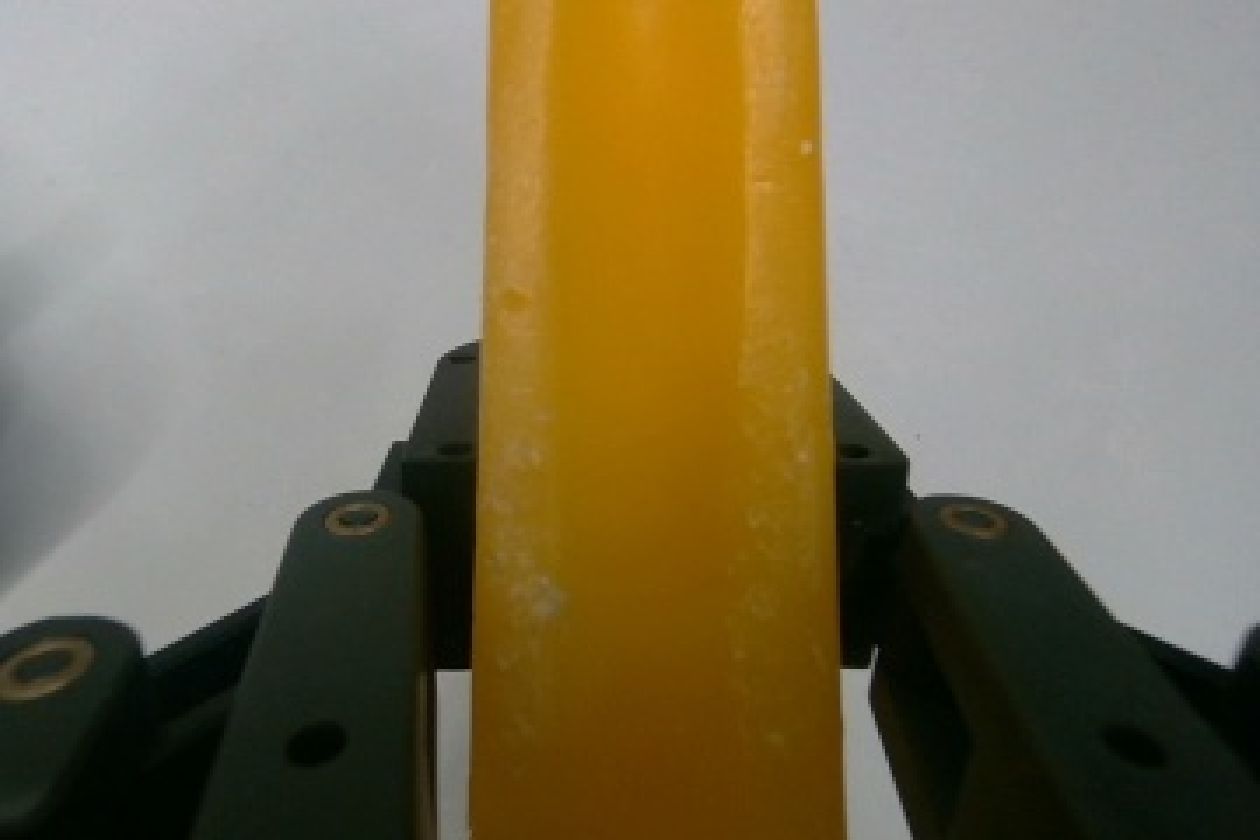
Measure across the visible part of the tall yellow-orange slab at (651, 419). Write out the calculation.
Actual span: about 3.4 cm
Endpoints: (484, 419), (827, 419)
Apparent span = 827 - 484 = 343 px
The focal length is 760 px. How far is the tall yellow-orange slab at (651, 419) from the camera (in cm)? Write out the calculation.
Depth = focal length * actual span / apparent span = 760 * 3.4 / 343 = 7.5 cm
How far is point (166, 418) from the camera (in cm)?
19.4
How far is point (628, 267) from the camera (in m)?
0.075
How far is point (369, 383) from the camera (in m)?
0.200
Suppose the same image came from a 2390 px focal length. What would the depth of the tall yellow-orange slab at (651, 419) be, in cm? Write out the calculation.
Depth = focal length * actual span / apparent span = 2390 * 3.4 / 343 = 23.7 cm
